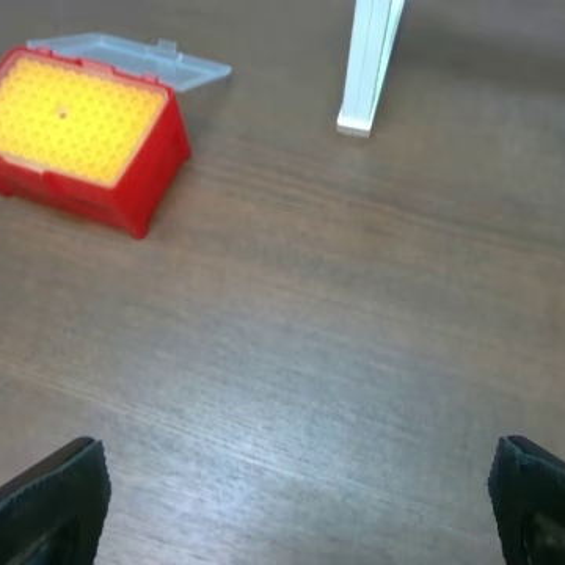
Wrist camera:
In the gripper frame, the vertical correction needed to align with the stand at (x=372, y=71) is 4cm up.
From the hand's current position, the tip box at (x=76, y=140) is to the left.
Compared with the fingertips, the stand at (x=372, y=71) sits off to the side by 4cm to the right.
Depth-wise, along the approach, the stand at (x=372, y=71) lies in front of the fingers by 30cm.
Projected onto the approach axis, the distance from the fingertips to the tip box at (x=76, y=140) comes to 24cm.
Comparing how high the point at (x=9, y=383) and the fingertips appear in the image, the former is higher.
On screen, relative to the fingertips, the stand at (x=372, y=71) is higher.
